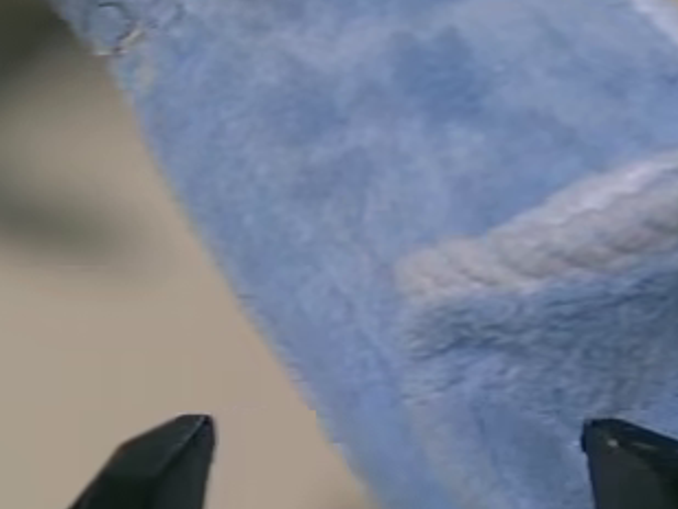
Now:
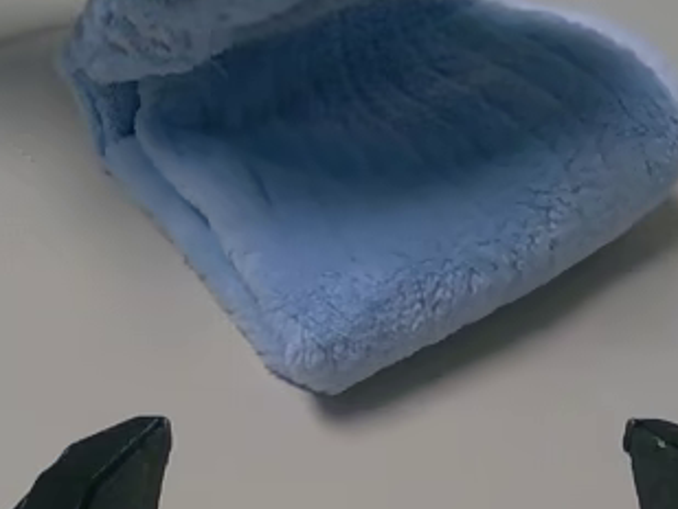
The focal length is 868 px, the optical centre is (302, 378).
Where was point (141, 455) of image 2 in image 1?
on the gripper
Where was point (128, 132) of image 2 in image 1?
moved
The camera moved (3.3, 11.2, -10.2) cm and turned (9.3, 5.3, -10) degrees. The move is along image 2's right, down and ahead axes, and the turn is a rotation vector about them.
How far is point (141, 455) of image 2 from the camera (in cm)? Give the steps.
In image 1: it moves with the camera, so can't triangulate
Depth ≈ 10.6 cm
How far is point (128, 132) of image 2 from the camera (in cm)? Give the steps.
In image 1: it moved, so can't triangulate
Depth ≈ 23.7 cm
